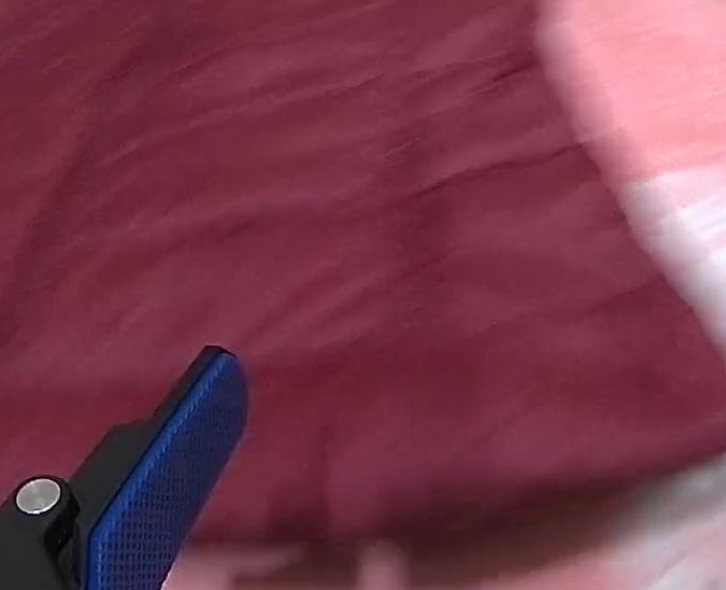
front-most of the spot at column 289, row 80, the spot at column 13, row 376: the spot at column 13, row 376
front-most of the spot at column 85, row 148, the spot at column 482, row 66: the spot at column 482, row 66
front-most of the spot at column 278, row 192, the spot at column 101, row 473: the spot at column 101, row 473
Distance (the spot at column 707, row 179, the spot at column 482, row 66): 10.8 cm
distance from camera to the spot at column 707, row 179: 21.7 cm
